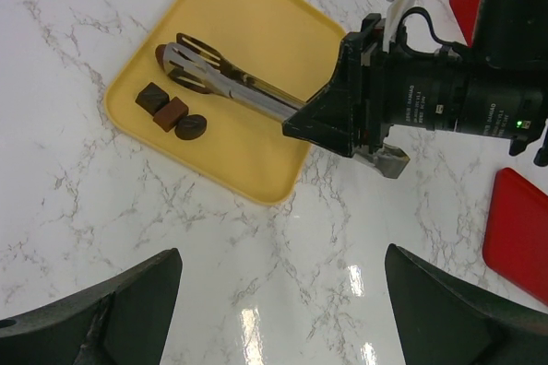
[request] How far does the TCP still need to travel forward to reach the level of the yellow tray seen at (272, 34)?
[reply] approx. 40.5 centimetres
[request] From the wrist camera, does the yellow tray seen at (272, 34) show up left or right of the gripper?
[reply] left
